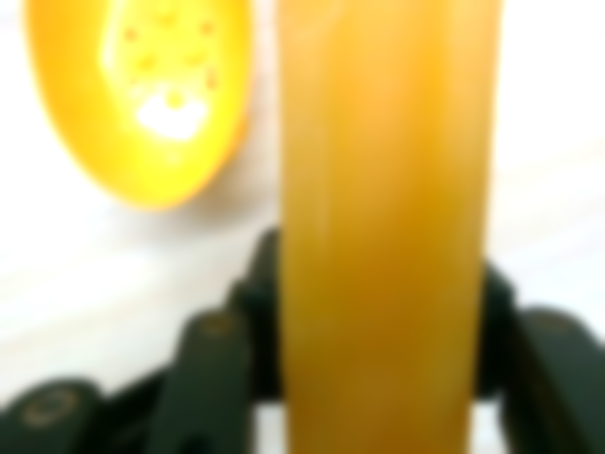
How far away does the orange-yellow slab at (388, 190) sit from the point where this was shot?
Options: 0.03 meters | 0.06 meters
0.06 meters
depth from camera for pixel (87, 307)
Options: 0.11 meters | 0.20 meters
0.20 meters
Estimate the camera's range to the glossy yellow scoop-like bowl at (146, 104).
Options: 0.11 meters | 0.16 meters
0.16 meters
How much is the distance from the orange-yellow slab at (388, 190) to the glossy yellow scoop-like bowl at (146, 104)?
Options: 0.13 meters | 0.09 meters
0.13 meters
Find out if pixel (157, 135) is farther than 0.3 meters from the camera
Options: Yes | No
No
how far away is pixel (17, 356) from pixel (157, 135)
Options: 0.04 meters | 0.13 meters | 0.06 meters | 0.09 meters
0.13 meters
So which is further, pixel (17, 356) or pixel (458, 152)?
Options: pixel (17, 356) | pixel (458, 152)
pixel (17, 356)
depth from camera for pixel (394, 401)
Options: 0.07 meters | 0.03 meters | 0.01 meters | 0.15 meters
0.07 meters
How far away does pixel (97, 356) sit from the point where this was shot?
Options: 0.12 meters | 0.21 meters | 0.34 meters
0.21 meters
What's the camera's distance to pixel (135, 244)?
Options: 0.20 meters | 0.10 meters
0.20 meters
